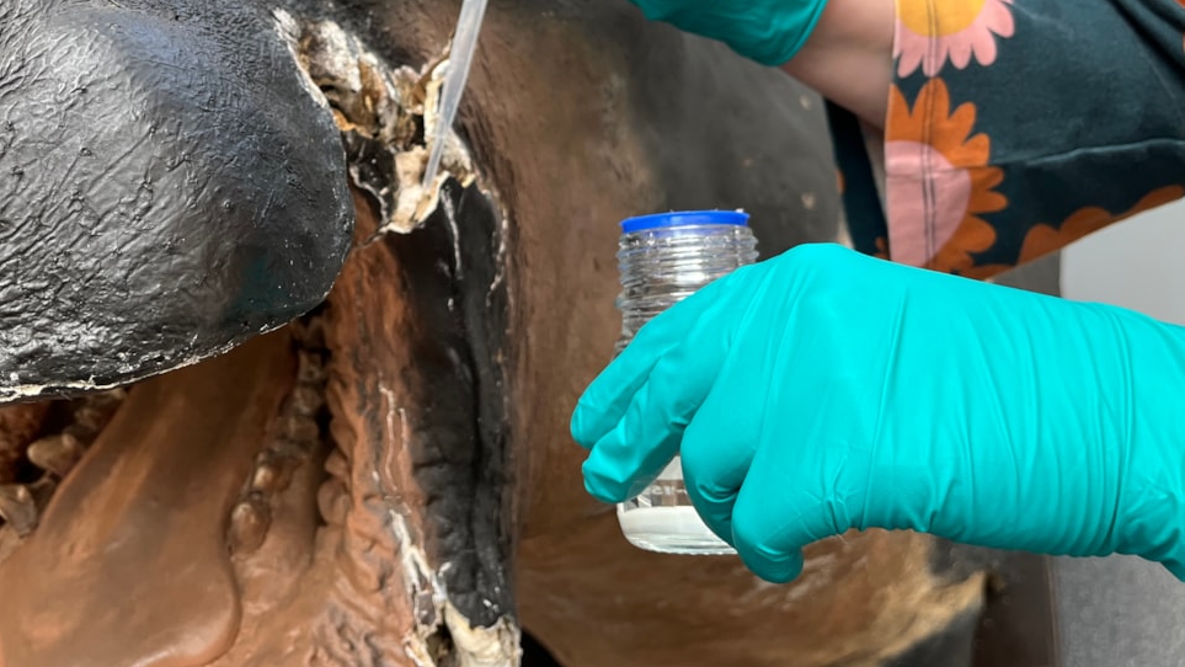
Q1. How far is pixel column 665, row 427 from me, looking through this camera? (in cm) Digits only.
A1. 49.9

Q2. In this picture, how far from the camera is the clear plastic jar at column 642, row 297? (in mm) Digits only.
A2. 542

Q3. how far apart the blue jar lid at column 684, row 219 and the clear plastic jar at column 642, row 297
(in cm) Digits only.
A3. 4.7

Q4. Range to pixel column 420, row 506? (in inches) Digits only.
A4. 20.4

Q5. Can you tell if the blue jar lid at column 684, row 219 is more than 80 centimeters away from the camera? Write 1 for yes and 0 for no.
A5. 0

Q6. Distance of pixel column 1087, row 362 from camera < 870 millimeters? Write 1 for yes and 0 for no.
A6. 1

